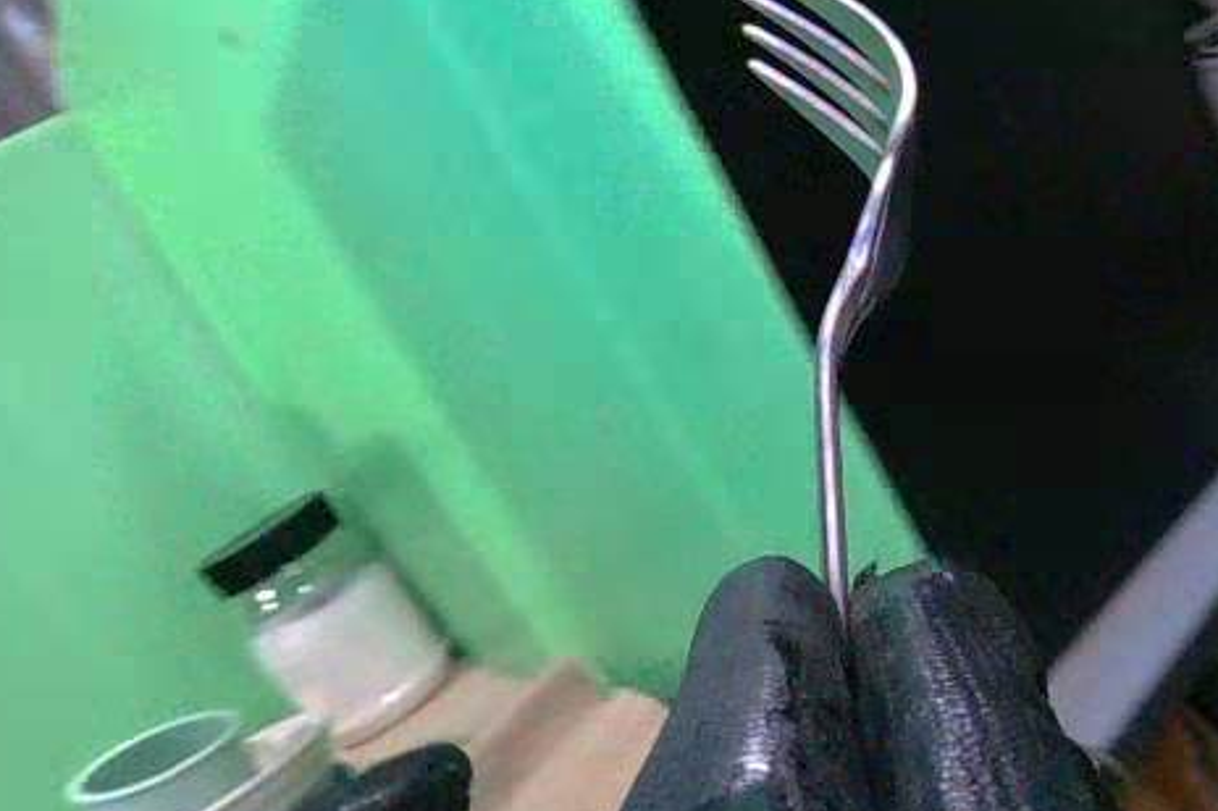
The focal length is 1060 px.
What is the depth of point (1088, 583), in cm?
41.8
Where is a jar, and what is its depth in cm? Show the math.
Location: (339, 636)
Opposite edges: (260, 524), (398, 716)
Apparent span = √((398 − 260)² + (716 − 524)²) = 236 px
True span ≈ 14.7 cm
Distance = focal length × true span / apparent span = 1060 × 14.7 / 236 = 66.0 cm
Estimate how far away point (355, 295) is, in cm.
52.4
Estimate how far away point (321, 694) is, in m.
0.667
